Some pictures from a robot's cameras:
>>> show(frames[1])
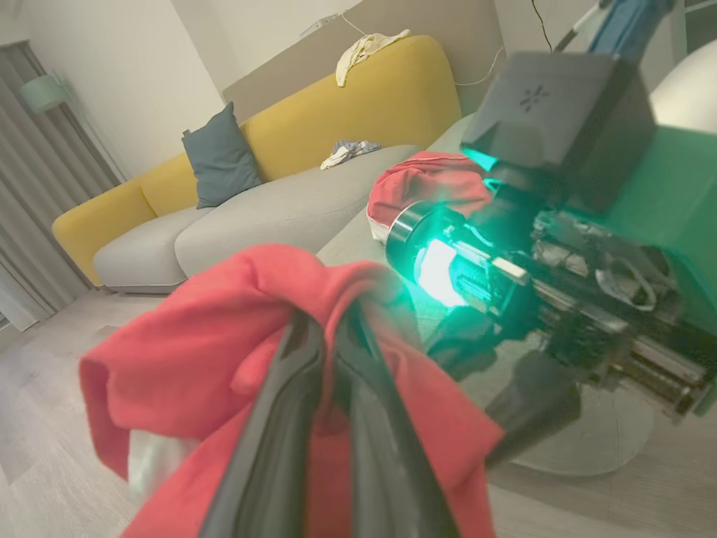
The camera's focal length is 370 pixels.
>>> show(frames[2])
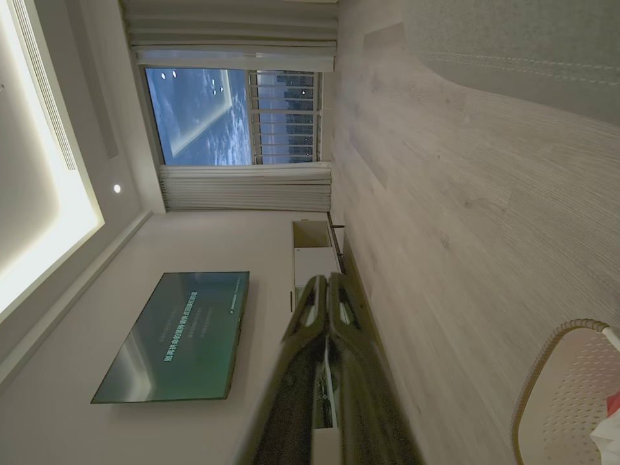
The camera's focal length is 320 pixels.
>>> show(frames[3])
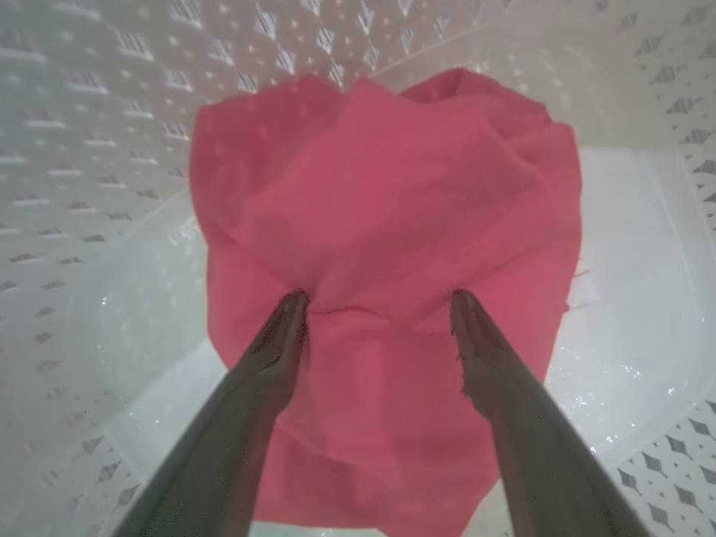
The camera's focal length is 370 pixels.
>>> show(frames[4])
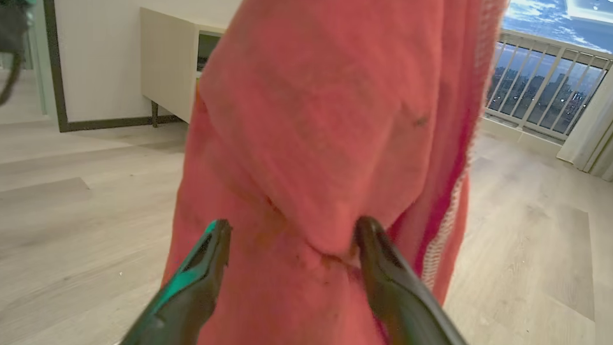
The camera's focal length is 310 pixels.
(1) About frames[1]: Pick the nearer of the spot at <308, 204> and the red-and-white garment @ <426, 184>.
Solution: The red-and-white garment @ <426, 184> is in front.
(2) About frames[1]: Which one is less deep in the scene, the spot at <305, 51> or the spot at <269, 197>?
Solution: The spot at <269, 197> is in front.
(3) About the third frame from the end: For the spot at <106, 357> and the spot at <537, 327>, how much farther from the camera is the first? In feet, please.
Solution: The spot at <106, 357> is farther by 5 ft.
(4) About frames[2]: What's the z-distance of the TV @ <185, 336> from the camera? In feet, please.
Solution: Somewhere near 7 ft.
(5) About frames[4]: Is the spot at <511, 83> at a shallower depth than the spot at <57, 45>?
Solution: nope
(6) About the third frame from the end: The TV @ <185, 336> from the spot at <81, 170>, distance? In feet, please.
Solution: 6 ft or so.
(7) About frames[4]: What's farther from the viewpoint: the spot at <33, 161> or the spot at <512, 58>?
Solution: The spot at <512, 58>, I'd say.
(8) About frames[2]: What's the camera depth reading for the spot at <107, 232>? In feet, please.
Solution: The camera is 11 ft from the spot at <107, 232>.
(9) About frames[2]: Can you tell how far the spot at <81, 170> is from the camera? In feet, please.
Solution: Approximately 10 ft.
